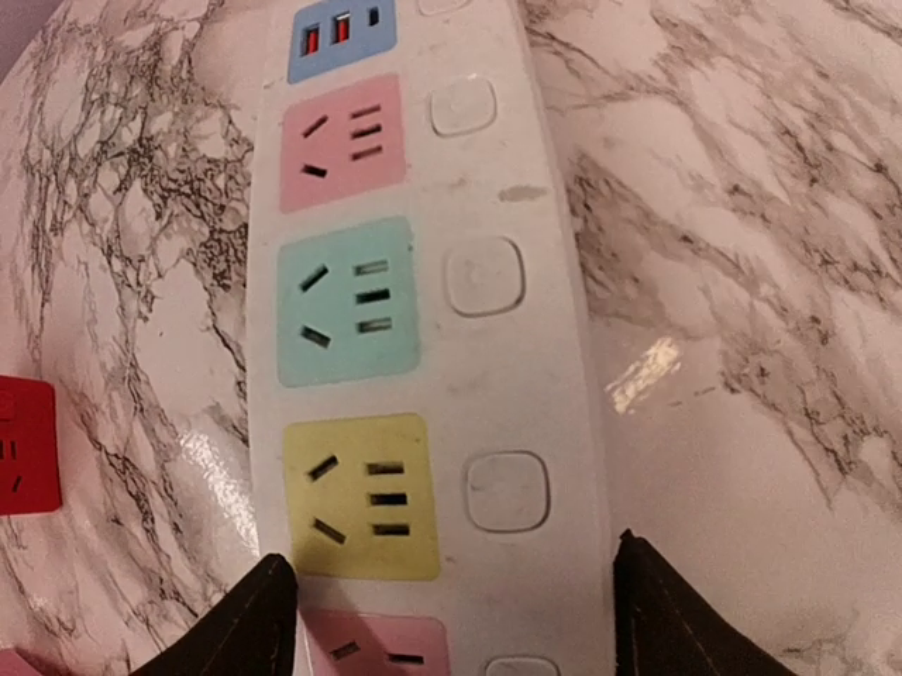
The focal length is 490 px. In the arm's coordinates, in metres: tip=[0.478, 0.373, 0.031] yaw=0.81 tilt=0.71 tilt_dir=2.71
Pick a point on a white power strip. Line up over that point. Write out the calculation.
White power strip: at (424, 435)
Where the gripper would land: (445, 581)
Error right in the image ≈ -0.002 m
Error up in the image ≈ 0.031 m
Image right, in the arm's axes = (cos(yaw), sin(yaw)) = (cos(0.81), sin(0.81)) = (0.689, 0.724)
Image up, in the arm's axes = (-sin(yaw), cos(yaw)) = (-0.724, 0.689)
Move = error right · image right + error up · image up = -0.002 · (0.689, 0.724) + 0.031 · (-0.724, 0.689) = (-0.024, 0.020) m
Target = tip + move = (0.478, 0.373) + (-0.024, 0.020) = (0.454, 0.393) m
Distance to move = √((-0.024)² + 0.020²) = 0.031 m
Lined up to begin with (within 0.02 m)? 0.031 ≥ 0.02, so no
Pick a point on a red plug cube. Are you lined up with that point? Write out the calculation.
Red plug cube: at (30, 465)
Where the gripper would land: (445, 581)
Error right in the image ≈ -0.184 m
Error up in the image ≈ 0.009 m
Image right, in the arm's axes = (cos(yaw), sin(yaw)) = (cos(0.81), sin(0.81)) = (0.689, 0.724)
Image up, in the arm's axes = (-sin(yaw), cos(yaw)) = (-0.724, 0.689)
Move = error right · image right + error up · image up = -0.184 · (0.689, 0.724) + 0.009 · (-0.724, 0.689) = (-0.133, -0.127) m
Target = tip + move = (0.478, 0.373) + (-0.133, -0.127) = (0.345, 0.246) m
Distance to move = √((-0.133)² + (-0.127)²) = 0.184 m
Lined up (within 0.02 m)? 0.184 ≥ 0.02, so no
